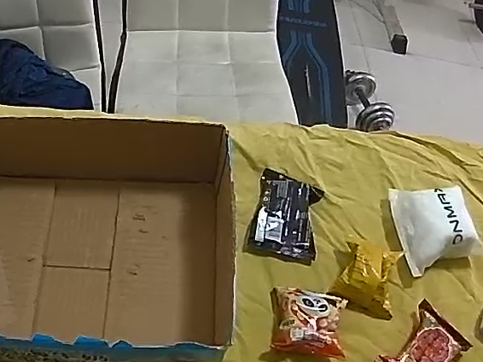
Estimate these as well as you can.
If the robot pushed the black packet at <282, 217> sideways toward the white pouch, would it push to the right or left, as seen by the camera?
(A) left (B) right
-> B
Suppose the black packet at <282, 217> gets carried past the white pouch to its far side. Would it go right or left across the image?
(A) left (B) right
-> B
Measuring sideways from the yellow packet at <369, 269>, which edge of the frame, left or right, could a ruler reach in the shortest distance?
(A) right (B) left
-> A
